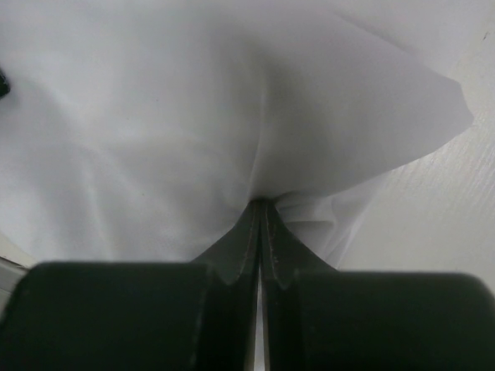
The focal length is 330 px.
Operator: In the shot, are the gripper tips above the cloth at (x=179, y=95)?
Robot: no
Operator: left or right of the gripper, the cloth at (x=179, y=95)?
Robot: left
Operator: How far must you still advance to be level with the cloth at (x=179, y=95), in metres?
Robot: ~0.045 metres
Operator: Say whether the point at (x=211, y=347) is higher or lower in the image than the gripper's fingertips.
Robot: lower
